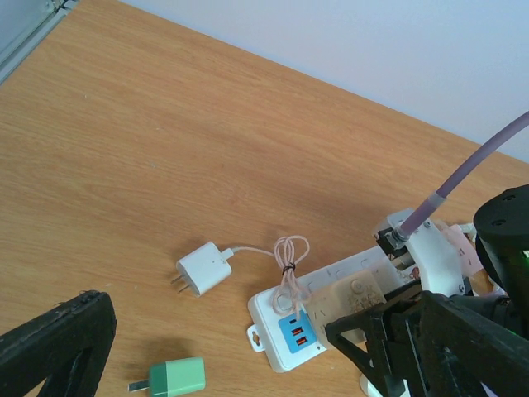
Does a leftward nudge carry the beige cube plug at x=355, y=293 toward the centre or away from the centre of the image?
toward the centre
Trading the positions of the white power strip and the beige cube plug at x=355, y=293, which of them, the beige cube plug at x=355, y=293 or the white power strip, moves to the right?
the white power strip
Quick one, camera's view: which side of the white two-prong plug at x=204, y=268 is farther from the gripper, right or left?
left
